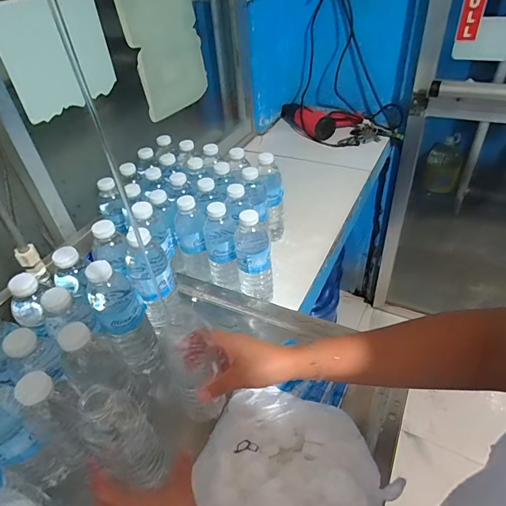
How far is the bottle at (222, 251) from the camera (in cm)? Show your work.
Opposite edges: (216, 201), (224, 288)
Real span ≈ 15.8 cm
Apparent span = √((224 - 216)² + (288 - 201)²) = 87 px
Focal length ≈ 370 px
Distance from the camera = focal length · real span / apparent span = 370 · 15.8 / 87 = 67.2 cm
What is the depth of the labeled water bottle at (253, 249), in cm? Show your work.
Opposite edges: (249, 209), (258, 299)
Real span ≈ 16.0 cm
Apparent span = √((258 - 249)² + (299 - 209)²) = 90 px
Distance from the camera = focal length · real span / apparent span = 370 · 16.0 / 90 = 65.8 cm
